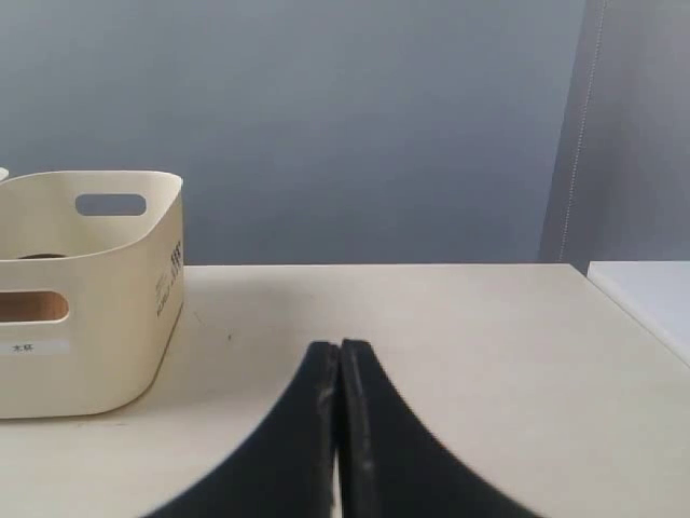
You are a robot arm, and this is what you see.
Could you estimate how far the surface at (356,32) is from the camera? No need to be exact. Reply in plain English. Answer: Along the camera's viewing axis, the surface at (356,32) is 859 mm out.
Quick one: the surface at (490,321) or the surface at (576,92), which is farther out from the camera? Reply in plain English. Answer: Given the surface at (576,92) and the surface at (490,321), the farther one from the lens is the surface at (576,92).
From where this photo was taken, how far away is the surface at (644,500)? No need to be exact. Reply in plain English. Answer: The surface at (644,500) appears at a camera distance of 363 mm.
